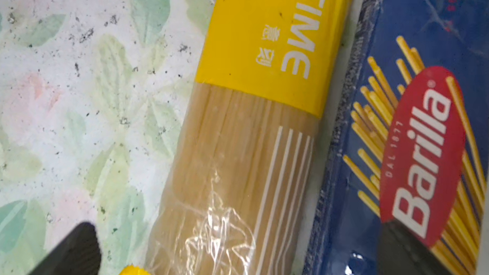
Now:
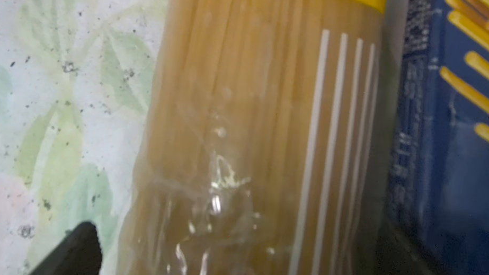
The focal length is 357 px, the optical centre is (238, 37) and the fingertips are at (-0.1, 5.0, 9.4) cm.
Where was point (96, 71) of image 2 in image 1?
[141, 126]
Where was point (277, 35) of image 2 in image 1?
[254, 125]
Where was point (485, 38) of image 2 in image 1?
[369, 141]
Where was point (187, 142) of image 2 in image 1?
[196, 182]
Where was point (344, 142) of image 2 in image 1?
[285, 192]
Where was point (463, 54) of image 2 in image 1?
[357, 149]
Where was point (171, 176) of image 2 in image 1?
[186, 201]
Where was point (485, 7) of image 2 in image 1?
[370, 123]
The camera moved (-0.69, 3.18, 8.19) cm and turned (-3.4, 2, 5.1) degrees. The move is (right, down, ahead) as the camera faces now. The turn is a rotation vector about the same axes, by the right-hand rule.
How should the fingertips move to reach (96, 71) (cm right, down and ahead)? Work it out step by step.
Match in image 1: (141, 126)
Lens distortion: small, but non-square pixels can throw off triangulation
Depth by eye ≈ 14.8 cm
Right of the camera = (x - centre x) × depth / focal length = (96 - 238) × 14.8 / 357 = -5.9 cm
Down from the camera = (y - centre y) × depth / focal length = (71 - 37) × 14.8 / 357 = 1.4 cm
Offset = (right, down, depth) - fingertips = (-5.9, 1.4, 14.8) - (-0.1, 5.0, 9.4) = (-5.8, -3.6, 5.4) cm
If I closed now, would that point be between the fingertips? no
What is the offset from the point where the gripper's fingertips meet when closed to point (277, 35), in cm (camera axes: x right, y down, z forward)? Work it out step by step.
Match in image 1: (254, 125)
Lens distortion: small, but non-square pixels can throw off triangulation
Depth by eye ≈ 10.6 cm
Right of the camera = (x - centre x) × depth / focal length = (277 - 238) × 10.6 / 357 = 1.2 cm
Down from the camera = (y - centre y) × depth / focal length = (35 - 37) × 10.6 / 357 = -0.1 cm
Offset = (right, down, depth) - fingertips = (1.2, -0.1, 10.6) - (-0.1, 5.0, 9.4) = (1.3, -5.1, 1.2) cm
If I closed now, would that point be between the fingertips? no
